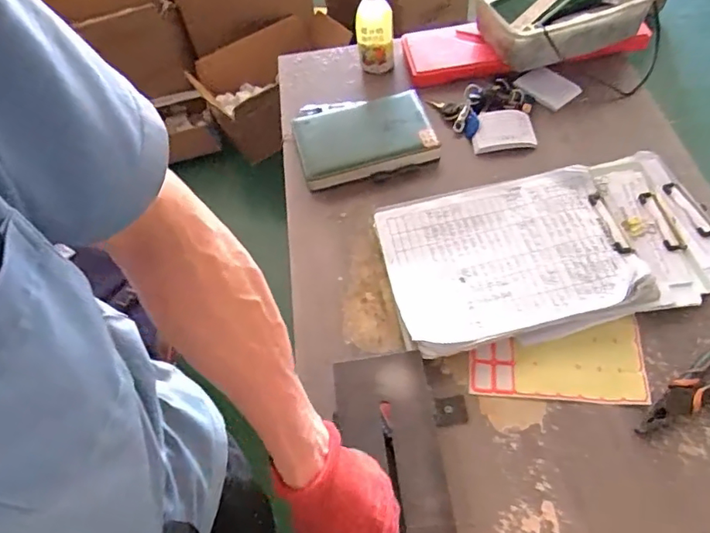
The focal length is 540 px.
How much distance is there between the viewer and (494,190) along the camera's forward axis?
2.342ft

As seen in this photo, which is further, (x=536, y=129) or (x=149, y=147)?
(x=536, y=129)

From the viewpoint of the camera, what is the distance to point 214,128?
164.2 cm

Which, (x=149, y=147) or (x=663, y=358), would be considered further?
(x=663, y=358)

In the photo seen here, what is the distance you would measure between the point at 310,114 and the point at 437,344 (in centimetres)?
45.3

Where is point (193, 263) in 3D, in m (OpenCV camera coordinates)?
(-0.104, -0.002, 0.357)

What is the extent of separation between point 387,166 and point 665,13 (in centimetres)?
141.4

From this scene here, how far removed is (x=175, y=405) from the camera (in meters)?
0.46

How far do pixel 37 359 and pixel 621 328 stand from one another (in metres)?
0.59

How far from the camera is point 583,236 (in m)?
0.65

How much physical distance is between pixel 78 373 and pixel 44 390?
0.02 metres

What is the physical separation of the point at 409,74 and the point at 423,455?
2.063 feet

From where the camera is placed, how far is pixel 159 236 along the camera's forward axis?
34.5 centimetres

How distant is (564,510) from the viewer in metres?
0.53

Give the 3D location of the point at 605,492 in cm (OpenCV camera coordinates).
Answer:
(25.5, 22.9, 53.4)

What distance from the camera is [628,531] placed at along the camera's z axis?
20.22 inches

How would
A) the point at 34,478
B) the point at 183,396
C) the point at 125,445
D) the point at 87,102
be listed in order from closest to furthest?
the point at 34,478 → the point at 87,102 → the point at 125,445 → the point at 183,396

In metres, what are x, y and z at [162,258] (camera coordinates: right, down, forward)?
(-0.122, -0.005, 0.353)

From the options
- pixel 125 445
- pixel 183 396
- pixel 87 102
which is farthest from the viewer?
pixel 183 396

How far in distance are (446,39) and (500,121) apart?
0.680 feet

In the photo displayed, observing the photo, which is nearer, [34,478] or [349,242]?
[34,478]

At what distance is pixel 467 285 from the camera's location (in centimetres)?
65.1

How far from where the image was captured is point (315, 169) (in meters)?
0.81
